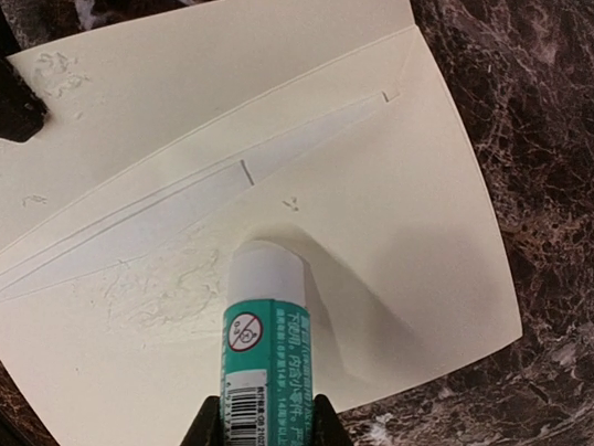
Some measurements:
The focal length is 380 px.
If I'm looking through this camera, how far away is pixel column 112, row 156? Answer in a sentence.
Along the camera's viewing axis, pixel column 112, row 156 is 111 millimeters out.

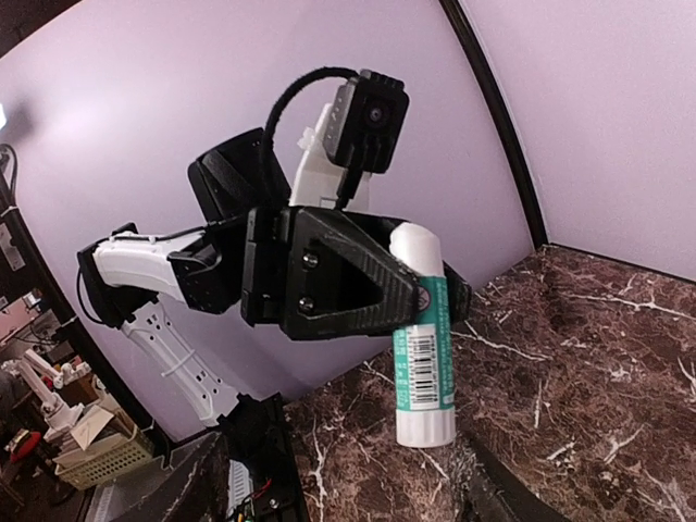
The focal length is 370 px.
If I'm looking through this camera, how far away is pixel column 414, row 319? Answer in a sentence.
Along the camera's viewing axis, pixel column 414, row 319 is 131 millimeters out.

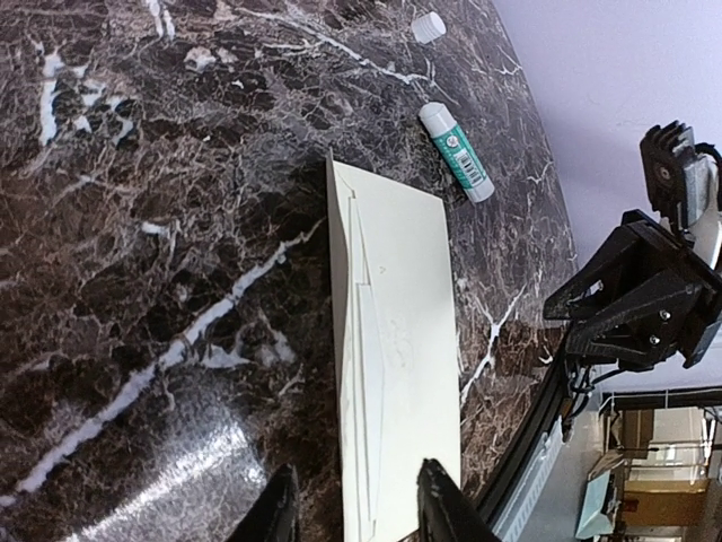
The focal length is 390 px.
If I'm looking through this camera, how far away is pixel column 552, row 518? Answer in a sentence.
Along the camera's viewing axis, pixel column 552, row 518 is 407 millimeters out.

